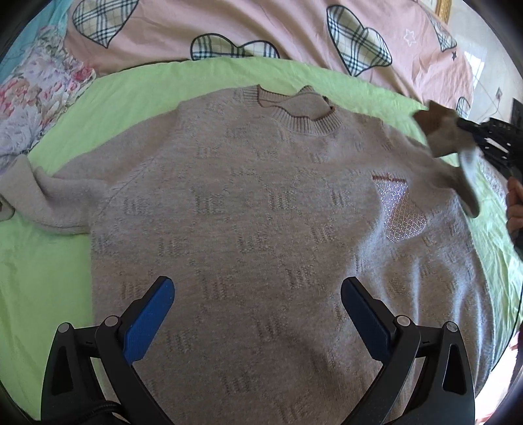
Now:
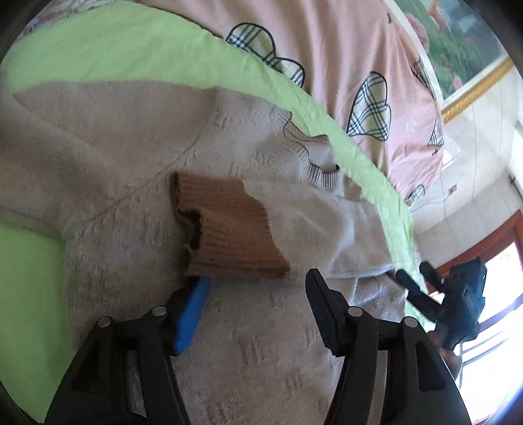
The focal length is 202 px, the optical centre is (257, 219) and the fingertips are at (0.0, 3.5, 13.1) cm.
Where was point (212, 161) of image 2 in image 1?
[179, 154]
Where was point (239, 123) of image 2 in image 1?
[198, 118]
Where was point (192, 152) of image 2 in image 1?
[159, 155]
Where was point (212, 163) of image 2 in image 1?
[179, 156]
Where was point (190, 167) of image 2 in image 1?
[158, 165]
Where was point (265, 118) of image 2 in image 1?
[229, 102]
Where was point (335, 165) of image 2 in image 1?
[329, 108]
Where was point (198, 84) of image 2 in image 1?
[170, 107]
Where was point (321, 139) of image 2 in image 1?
[303, 91]
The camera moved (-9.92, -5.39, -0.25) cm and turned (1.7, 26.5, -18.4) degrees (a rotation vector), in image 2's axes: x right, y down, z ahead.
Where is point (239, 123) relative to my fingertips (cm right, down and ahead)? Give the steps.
Match in image 1: (198, 118)
Lens distortion: noticeable, but triangulation still works here
Without the rotation = (198, 118) rotated by (-1.7, -26.5, 18.4) degrees = (124, 69)
Disparity in x = 124 − 239 = -115 px
Pixels from centre = 124 − 257 = -133 px
Depth = (focal length × move right − pixels from centre × move ahead) / disparity = (202 × (-9.92) − (-133) × (-0.25)) / (-115) = (-2003.84 − 33.25) / (-115) = -2037.09 / (-115) = 17.7 cm
Right of the camera ≈ -1.7 cm
Down from the camera ≈ -9.2 cm
Offset = (right, down, depth) − fingertips = (-1.7, -9.2, 17.7) − (0.0, 3.5, 13.1) = (-1.7, -12.7, 4.6) cm
Between the fingers? no
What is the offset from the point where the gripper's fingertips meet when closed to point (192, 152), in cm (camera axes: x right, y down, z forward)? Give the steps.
Match in image 1: (159, 155)
Lens distortion: too large to triangulate
Depth ≈ 12.7 cm
Right of the camera ≈ -4.4 cm
Down from the camera ≈ -4.6 cm
Offset = (right, down, depth) − fingertips = (-4.4, -4.6, 12.7) − (0.0, 3.5, 13.1) = (-4.4, -8.1, -0.4) cm
Between the fingers? no
